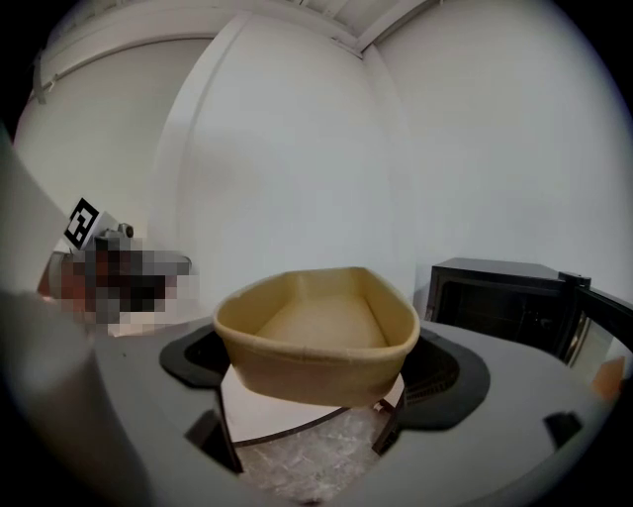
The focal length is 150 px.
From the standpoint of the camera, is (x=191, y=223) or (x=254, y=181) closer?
(x=191, y=223)

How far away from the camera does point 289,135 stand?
1.588 ft

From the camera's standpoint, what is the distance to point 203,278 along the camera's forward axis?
1.220 feet

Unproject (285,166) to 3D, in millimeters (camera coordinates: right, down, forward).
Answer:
(-112, -293, 484)

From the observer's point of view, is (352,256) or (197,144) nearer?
(197,144)

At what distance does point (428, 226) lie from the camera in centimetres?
63.3

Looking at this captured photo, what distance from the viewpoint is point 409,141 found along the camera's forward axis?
0.647 meters

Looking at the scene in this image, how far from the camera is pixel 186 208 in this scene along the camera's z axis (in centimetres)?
34.2

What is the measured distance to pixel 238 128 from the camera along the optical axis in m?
0.392

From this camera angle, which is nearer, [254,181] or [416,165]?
[254,181]

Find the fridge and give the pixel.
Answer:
(498, 296)

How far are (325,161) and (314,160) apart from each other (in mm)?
57

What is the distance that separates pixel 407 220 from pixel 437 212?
15.3 centimetres

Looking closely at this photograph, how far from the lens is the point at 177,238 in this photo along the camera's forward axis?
1.093 feet

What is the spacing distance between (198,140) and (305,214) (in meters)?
0.443

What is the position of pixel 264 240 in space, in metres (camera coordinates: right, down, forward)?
(-0.167, -0.031, 0.462)

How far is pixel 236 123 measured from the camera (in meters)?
0.386

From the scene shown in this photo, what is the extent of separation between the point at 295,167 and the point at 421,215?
63.6 centimetres

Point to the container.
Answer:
(317,333)
